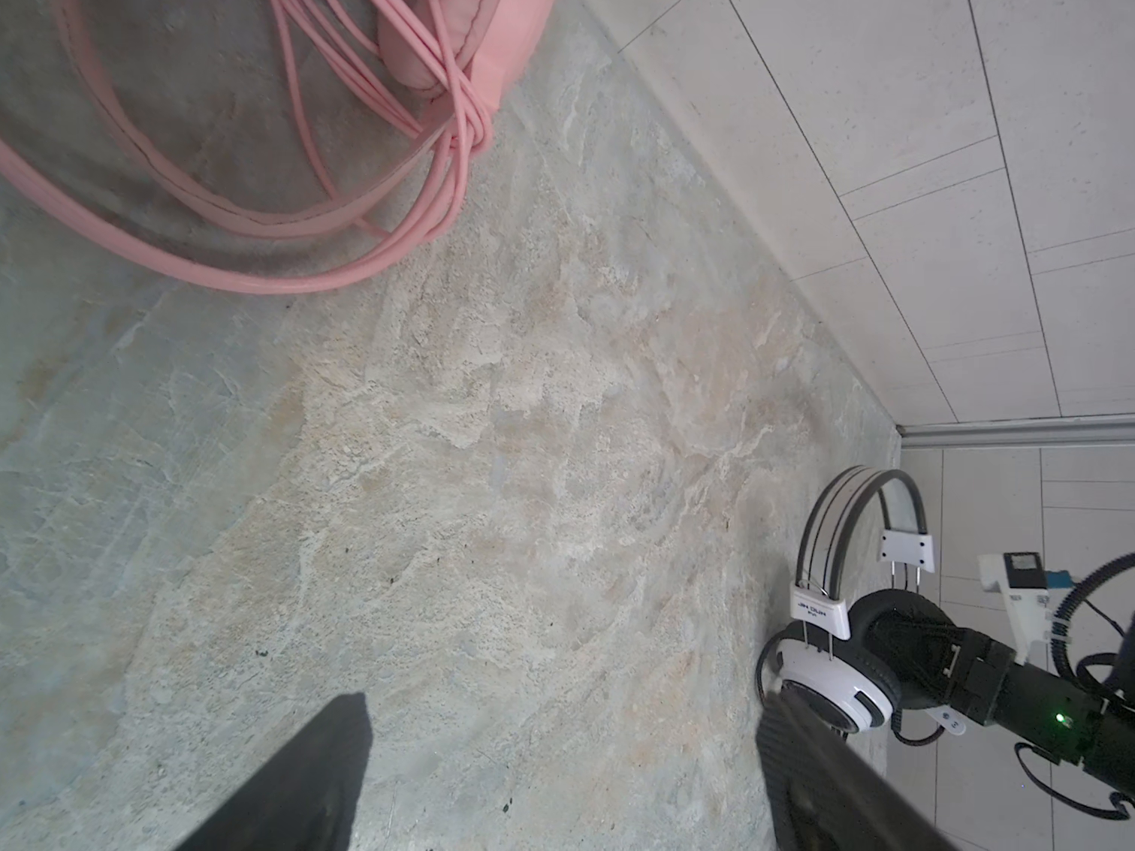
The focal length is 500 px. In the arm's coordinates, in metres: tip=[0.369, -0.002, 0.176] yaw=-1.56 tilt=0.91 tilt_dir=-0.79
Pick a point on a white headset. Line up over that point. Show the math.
White headset: at (836, 675)
Where the gripper would land: (290, 595)
Offset right in the picture ≈ 0.417 m
Offset up in the picture ≈ -0.110 m
Picture right, in the arm's axes = (cos(yaw), sin(yaw)) = (cos(-1.56), sin(-1.56)) = (0.011, -1.000)
Picture up, in the arm's axes = (-sin(yaw), cos(yaw)) = (1.000, 0.011)
Move = offset right * picture right + offset up * picture up = 0.417 * (0.011, -1.000) + (-0.110) * (1.000, 0.011) = (-0.105, -0.418) m
Target = tip + move = (0.369, -0.002) + (-0.105, -0.418) = (0.264, -0.420) m
Distance to move = sqrt((-0.105)^2 + (-0.418)^2) = 0.431 m
Already lined up (within 0.02 m)? 0.431 >= 0.02, so no
